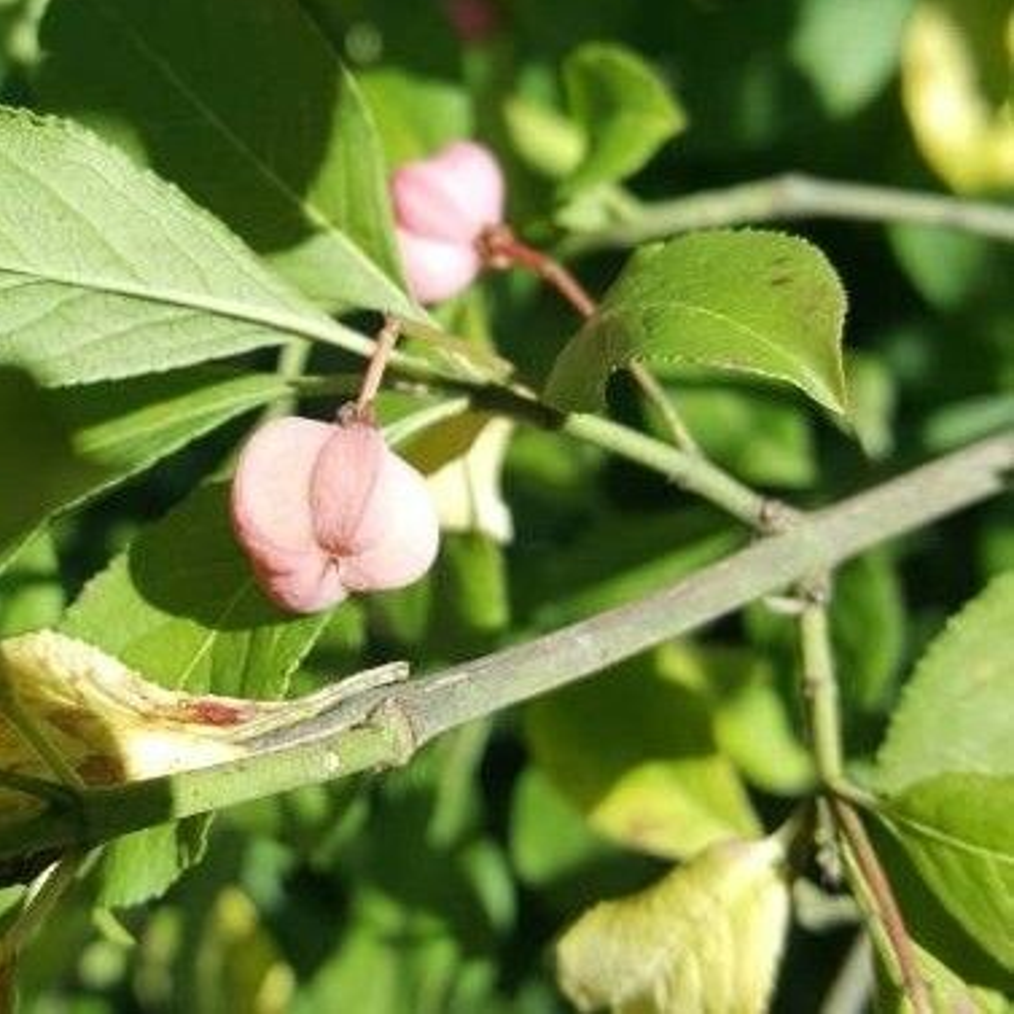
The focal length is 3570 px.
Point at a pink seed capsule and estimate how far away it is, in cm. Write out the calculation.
Pixel: (329, 512)
Endpoints: (238, 469), (431, 560)
Apparent size = sqrt((431 - 238)^2 + (560 - 469)^2) = 213 px
Actual size ≈ 1.3 cm
Distance = focal length * actual size / apparent size = 3570 * 1.3 / 213 = 21.8 cm
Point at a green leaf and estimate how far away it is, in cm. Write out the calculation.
Pixel: (184, 646)
Endpoints: (146, 899), (211, 485)
Apparent size = sqrt((211 - 146)^2 + (899 - 485)^2) = 419 px
Actual size ≈ 2.7 cm
Distance = focal length * actual size / apparent size = 3570 * 2.7 / 419 = 23.0 cm
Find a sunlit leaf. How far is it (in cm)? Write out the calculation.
Pixel: (714, 316)
Endpoints: (566, 345), (843, 299)
Apparent size = sqrt((843 - 566)^2 + (345 - 299)^2) = 281 px
Actual size ≈ 1.7 cm
Distance = focal length * actual size / apparent size = 3570 * 1.7 / 281 = 21.6 cm
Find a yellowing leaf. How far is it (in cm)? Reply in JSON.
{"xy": [106, 719], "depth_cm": 20.4}
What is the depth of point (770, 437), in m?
0.31
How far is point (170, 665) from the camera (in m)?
0.23
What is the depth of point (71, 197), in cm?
21.7
